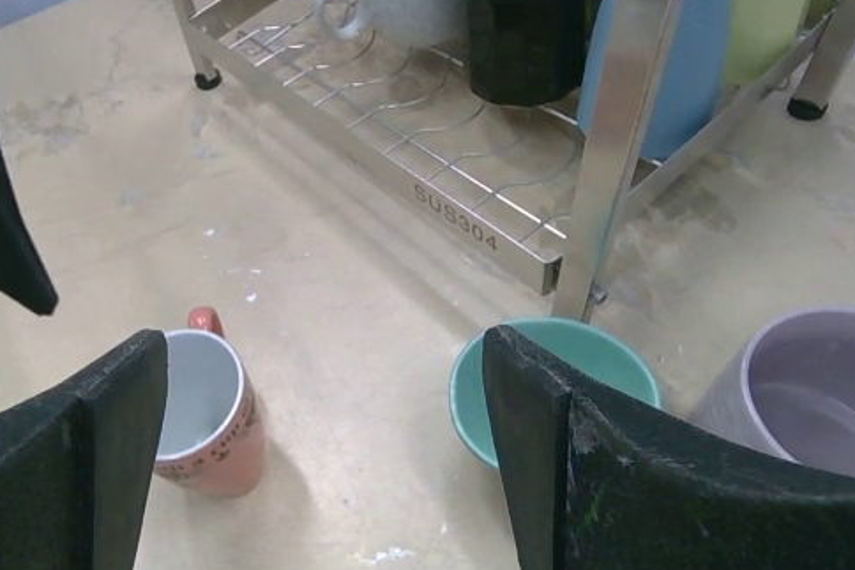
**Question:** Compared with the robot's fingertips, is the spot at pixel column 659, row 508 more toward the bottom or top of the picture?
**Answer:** Bottom.

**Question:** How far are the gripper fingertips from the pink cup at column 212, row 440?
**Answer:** 7.1 inches.

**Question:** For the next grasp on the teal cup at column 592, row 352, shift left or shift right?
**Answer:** Right.

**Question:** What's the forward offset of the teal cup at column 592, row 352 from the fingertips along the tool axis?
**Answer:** 3.9 inches.

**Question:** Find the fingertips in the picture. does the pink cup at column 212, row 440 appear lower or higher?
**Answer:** Lower.

